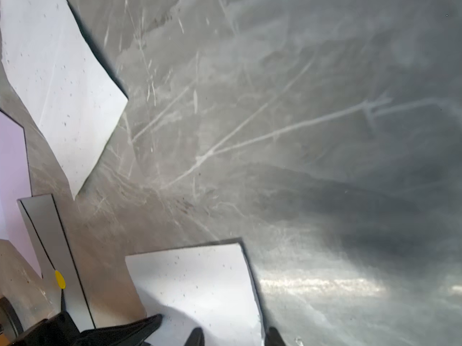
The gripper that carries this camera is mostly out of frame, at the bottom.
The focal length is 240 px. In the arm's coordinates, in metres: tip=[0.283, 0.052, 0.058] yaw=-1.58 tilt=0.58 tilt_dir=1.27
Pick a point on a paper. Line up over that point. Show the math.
Paper: at (75, 103)
Where the gripper would land: (283, 276)
Error right in the image ≈ -0.189 m
Error up in the image ≈ 0.089 m
Image right, in the arm's axes = (cos(yaw), sin(yaw)) = (cos(-1.58), sin(-1.58)) = (-0.009, -1.000)
Image up, in the arm's axes = (-sin(yaw), cos(yaw)) = (1.000, -0.009)
Move = error right · image right + error up · image up = -0.189 · (-0.009, -1.000) + 0.089 · (1.000, -0.009) = (0.091, 0.188) m
Target = tip + move = (0.283, 0.052) + (0.091, 0.188) = (0.374, 0.240) m
Length of the move = √(0.091² + 0.188²) = 0.209 m
Lined up already (within 0.02 m)? 0.209 ≥ 0.02, so no
